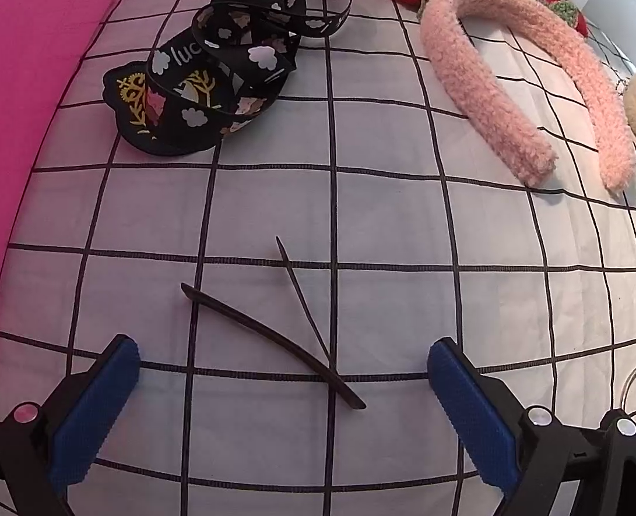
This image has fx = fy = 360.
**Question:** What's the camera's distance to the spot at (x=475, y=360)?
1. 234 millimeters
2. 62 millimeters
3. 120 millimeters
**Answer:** 3. 120 millimeters

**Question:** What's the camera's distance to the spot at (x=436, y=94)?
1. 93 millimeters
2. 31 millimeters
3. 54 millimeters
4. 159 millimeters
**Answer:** 4. 159 millimeters

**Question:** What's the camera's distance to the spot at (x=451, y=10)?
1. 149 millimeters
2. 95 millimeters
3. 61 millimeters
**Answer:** 1. 149 millimeters

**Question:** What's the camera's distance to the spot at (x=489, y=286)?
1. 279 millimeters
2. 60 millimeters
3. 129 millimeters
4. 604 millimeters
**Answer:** 3. 129 millimeters

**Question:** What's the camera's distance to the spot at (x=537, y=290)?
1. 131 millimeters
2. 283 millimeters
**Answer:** 1. 131 millimeters

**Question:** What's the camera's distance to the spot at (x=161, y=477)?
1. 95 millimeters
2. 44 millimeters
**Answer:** 1. 95 millimeters

